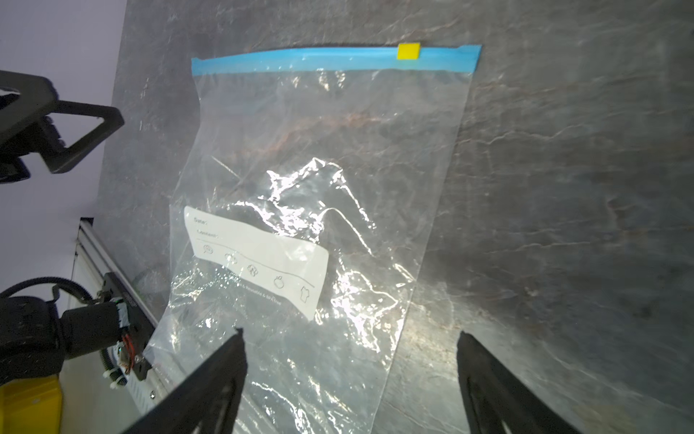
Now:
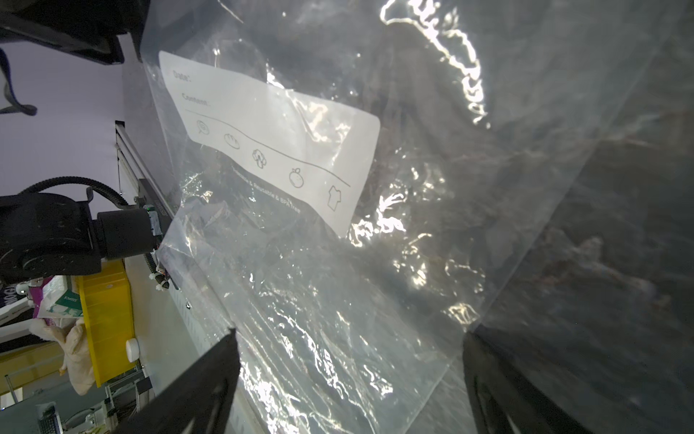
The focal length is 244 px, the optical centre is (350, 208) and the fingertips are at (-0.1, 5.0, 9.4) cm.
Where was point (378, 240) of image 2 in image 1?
[332, 319]
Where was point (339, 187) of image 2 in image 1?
[308, 287]
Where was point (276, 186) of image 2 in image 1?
[264, 287]
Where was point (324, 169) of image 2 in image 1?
[298, 276]
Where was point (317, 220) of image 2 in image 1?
[293, 310]
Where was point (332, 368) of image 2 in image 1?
[307, 423]
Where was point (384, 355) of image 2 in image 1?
[343, 402]
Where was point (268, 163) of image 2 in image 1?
[259, 273]
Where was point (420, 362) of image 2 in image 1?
[365, 400]
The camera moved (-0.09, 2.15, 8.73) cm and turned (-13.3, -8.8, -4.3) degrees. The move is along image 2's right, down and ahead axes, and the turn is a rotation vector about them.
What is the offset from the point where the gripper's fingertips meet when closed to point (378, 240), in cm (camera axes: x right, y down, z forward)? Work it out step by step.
Match in image 1: (332, 319)
Lens distortion: small, but non-square pixels can throw off triangulation
Depth by eye ≈ 11.8 cm
Right of the camera ≈ 1.3 cm
Down from the camera ≈ 1.4 cm
From the fingertips = (right, down, depth) − fingertips = (1.3, 1.4, 11.8) − (-0.1, 5.0, 9.4) = (1.4, -3.6, 2.4) cm
Is that point where the fingertips would close? no
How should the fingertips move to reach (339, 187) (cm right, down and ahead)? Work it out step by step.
Match in image 1: (308, 287)
Lens distortion: small, but non-square pixels can throw off triangulation
Depth by eye ≈ 12.6 cm
Right of the camera = (x − centre x) × depth ÷ focal length = (339 − 350) × 12.6 ÷ 244 = -0.6 cm
Down from the camera = (y − centre y) × depth ÷ focal length = (187 − 208) × 12.6 ÷ 244 = -1.1 cm
From the fingertips = (right, down, depth) − fingertips = (-0.6, -1.1, 12.6) − (-0.1, 5.0, 9.4) = (-0.5, -6.1, 3.2) cm
Is that point where the fingertips would close? no
